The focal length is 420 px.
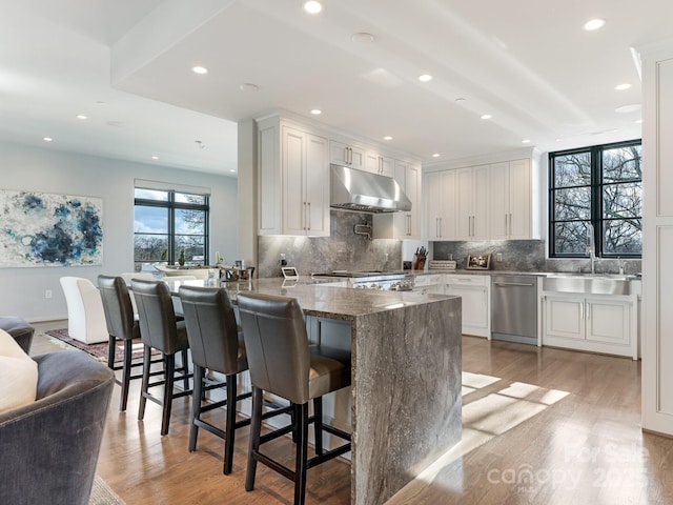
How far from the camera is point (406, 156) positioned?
19.1 feet

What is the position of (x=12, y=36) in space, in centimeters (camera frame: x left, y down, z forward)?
(244, -162, 317)

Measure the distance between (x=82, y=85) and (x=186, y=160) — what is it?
3.52m

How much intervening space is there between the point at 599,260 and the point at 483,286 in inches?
57.2

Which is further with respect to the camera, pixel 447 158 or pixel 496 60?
pixel 447 158

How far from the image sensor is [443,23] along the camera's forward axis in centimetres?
273

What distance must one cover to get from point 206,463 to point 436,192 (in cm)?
521

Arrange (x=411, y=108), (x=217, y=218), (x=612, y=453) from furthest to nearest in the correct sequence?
(x=217, y=218) → (x=411, y=108) → (x=612, y=453)

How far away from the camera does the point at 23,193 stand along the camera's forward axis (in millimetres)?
6555

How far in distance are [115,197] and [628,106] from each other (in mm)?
7579

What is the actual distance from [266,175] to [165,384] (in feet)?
7.48

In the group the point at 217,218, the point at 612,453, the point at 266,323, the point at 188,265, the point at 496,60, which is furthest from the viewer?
the point at 217,218

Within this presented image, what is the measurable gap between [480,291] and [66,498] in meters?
5.36

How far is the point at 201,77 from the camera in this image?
3271 millimetres

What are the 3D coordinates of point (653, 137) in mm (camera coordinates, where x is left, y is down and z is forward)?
(-2039, -740, 2713)

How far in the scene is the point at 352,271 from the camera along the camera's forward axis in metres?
5.38

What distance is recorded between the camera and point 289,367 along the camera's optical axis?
5.98 feet

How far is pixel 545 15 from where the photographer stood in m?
2.60

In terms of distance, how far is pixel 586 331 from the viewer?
4.85 metres

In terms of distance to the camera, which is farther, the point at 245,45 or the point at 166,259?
the point at 166,259

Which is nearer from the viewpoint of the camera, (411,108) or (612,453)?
(612,453)

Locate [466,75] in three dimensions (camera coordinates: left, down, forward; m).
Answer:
(-1.04, -1.42, 3.37)

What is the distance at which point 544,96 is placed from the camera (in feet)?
12.9
